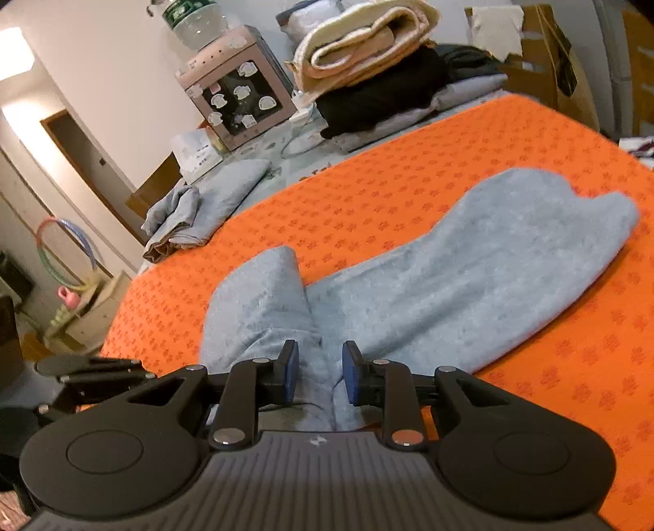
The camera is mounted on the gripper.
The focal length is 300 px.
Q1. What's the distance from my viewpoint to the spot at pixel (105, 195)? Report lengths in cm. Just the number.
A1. 298.0

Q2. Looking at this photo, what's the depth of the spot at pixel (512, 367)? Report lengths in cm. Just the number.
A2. 14.1

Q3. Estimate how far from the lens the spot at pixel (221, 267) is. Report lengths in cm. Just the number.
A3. 38.7

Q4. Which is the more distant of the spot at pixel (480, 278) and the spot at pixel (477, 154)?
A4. spot at pixel (477, 154)

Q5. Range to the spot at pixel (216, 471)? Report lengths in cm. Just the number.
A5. 4.6

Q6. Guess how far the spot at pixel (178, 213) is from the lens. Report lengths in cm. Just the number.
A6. 47.5

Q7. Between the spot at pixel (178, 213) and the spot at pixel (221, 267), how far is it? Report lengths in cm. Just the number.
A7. 17.3

